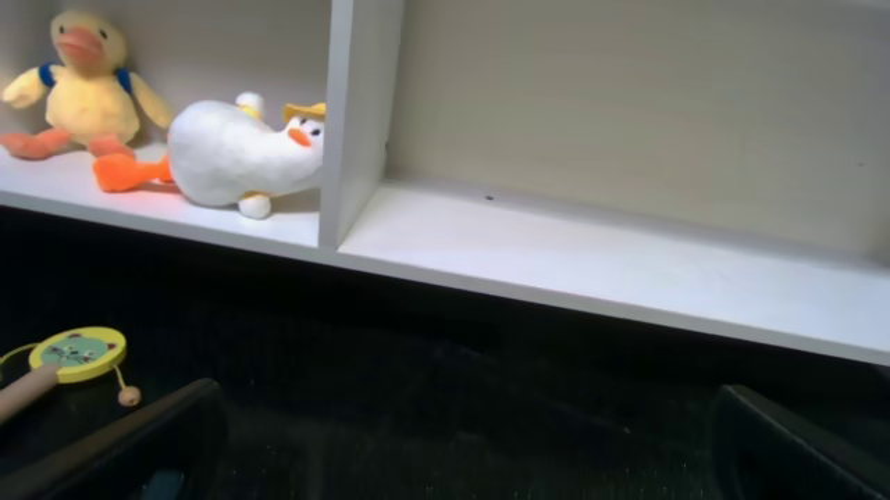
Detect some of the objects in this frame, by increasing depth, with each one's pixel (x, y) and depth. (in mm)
yellow rattle drum: [79, 354], 291 mm
white duck plush toy: [220, 153], 311 mm
yellow duck plush toy: [91, 104], 375 mm

